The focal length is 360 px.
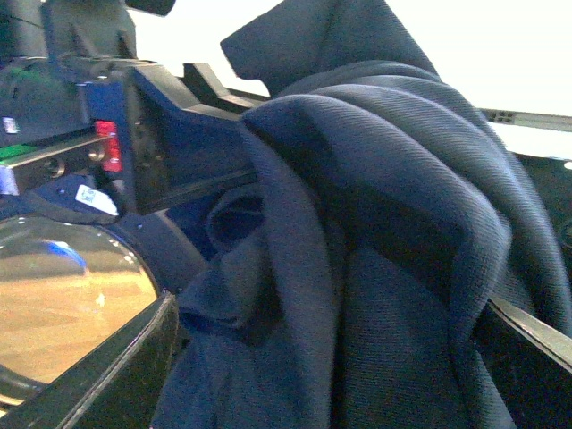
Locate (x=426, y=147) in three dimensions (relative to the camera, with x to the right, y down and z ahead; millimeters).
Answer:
(36, -19, 91)

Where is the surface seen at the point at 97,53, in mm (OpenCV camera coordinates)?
(-82, -72, 153)

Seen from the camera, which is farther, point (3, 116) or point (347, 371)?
point (3, 116)

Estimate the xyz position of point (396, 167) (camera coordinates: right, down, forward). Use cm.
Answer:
(2.7, -1.3, 8.7)

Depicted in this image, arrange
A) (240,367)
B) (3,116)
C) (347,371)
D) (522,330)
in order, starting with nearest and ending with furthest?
(522,330) < (347,371) < (240,367) < (3,116)

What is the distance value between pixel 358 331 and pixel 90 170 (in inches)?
4.41

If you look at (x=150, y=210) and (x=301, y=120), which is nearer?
(x=301, y=120)

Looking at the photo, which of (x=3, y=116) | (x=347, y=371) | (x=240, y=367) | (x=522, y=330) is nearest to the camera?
(x=522, y=330)

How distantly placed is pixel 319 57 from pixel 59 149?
0.350 feet

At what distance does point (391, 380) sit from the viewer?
0.09m

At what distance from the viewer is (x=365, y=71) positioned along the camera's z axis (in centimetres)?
13.5

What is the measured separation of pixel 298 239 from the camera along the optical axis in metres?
0.11

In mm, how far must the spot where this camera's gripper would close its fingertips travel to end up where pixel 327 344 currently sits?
14

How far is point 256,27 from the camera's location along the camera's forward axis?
0.480 feet

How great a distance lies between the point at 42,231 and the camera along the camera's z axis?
1.785ft

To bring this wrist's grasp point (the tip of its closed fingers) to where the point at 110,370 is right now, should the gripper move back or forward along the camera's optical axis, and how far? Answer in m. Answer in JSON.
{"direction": "back", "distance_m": 0.033}

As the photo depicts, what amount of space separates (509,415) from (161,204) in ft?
0.45

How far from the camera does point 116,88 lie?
5.00 inches

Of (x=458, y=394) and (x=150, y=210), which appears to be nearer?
(x=458, y=394)

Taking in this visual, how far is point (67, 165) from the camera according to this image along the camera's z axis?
0.12 meters

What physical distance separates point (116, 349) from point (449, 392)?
0.08 metres

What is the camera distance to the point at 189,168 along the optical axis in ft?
0.51

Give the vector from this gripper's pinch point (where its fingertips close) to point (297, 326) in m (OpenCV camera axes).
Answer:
(-0.005, 0.008, 0.000)

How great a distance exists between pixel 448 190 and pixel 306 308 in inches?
1.96

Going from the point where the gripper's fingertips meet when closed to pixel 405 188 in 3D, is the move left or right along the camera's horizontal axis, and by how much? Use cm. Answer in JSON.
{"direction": "right", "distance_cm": 2.1}

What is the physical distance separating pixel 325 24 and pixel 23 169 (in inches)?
4.83

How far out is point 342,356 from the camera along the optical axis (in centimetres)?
10.1
